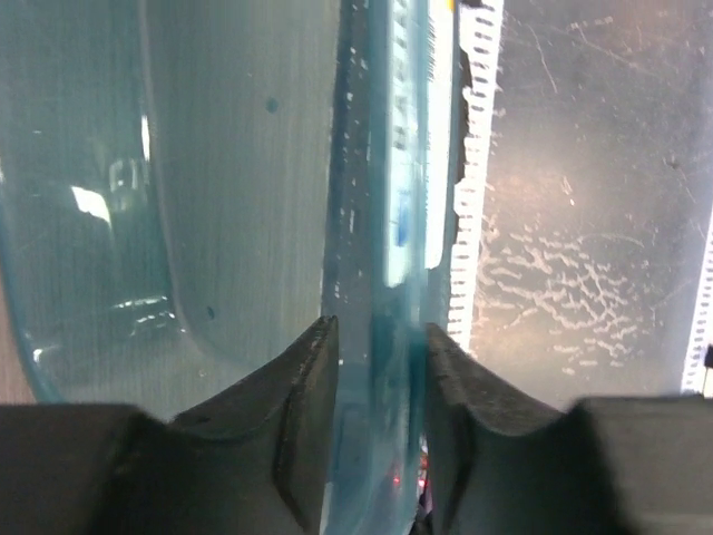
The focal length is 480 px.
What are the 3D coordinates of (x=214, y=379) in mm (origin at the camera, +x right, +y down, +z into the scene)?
(-97, 77, 336)

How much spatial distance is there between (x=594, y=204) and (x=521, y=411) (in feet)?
1.432

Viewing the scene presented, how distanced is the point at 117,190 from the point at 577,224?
385 millimetres

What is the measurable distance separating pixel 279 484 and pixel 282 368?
29 millimetres

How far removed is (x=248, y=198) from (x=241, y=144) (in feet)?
0.116

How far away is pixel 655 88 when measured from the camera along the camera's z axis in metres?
0.462

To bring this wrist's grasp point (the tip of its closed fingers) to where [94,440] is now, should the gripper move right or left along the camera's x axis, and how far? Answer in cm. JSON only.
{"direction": "left", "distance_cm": 2.5}

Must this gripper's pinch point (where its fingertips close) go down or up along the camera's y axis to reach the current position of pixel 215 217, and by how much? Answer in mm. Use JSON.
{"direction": "up", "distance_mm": 51}

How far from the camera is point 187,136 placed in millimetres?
305

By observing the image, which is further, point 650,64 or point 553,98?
point 650,64

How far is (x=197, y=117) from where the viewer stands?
0.305m

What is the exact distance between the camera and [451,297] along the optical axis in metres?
0.402

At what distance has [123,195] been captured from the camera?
0.296 meters

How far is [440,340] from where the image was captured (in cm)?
11.9

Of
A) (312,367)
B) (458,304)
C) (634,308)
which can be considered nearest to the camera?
(312,367)

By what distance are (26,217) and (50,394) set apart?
0.106 metres

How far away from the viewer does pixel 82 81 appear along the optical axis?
0.278m

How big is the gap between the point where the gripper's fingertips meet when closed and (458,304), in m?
0.270

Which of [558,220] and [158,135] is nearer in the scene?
[158,135]

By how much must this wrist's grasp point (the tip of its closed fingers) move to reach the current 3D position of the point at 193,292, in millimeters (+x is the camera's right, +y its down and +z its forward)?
(-112, -2, 172)

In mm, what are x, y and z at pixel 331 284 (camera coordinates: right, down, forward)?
(-18, 13, 361)

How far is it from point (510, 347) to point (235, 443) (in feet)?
1.376

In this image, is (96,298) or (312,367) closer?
(312,367)

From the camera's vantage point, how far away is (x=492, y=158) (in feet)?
1.302

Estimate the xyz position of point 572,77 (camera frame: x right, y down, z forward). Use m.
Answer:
(0.192, -0.169, 0.417)

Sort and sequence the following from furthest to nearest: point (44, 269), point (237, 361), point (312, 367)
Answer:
point (237, 361), point (44, 269), point (312, 367)

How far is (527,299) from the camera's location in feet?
1.436
